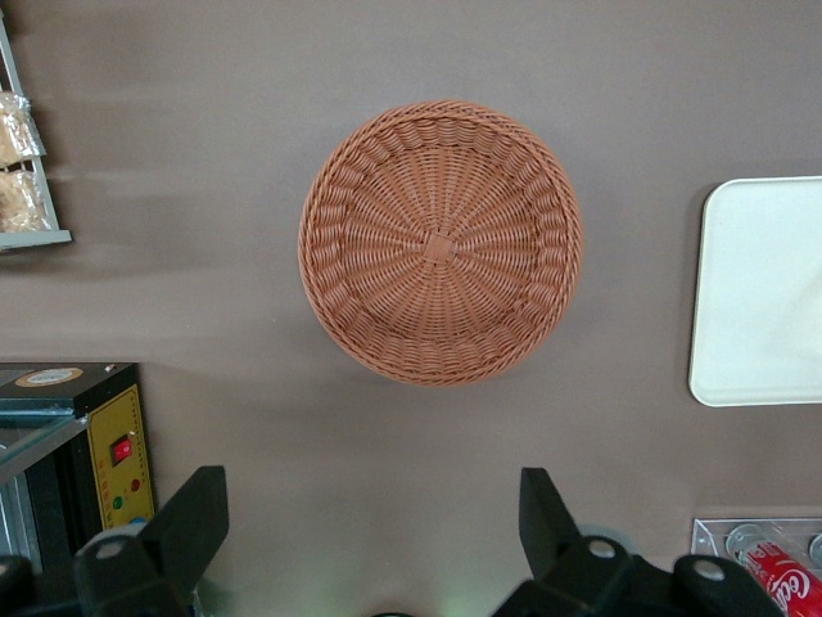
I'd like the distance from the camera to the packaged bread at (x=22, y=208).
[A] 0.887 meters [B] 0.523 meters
B
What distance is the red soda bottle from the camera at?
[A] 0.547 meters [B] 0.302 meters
A
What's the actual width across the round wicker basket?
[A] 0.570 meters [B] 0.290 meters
B
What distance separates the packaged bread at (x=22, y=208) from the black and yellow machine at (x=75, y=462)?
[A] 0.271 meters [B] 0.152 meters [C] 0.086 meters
A
